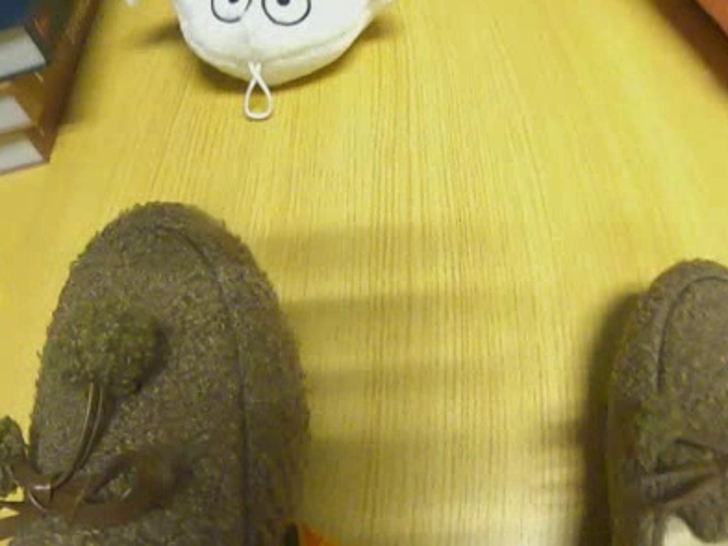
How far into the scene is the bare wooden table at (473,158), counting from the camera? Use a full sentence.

The distance from the camera to the bare wooden table at (473,158) is 35.5 cm.

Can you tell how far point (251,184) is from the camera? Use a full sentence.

The distance between the lens and point (251,184) is 36.1 cm.

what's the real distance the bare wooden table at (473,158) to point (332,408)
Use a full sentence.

The actual distance between the bare wooden table at (473,158) and point (332,408) is close to 18.8 cm.

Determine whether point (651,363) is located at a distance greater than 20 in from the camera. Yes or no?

no

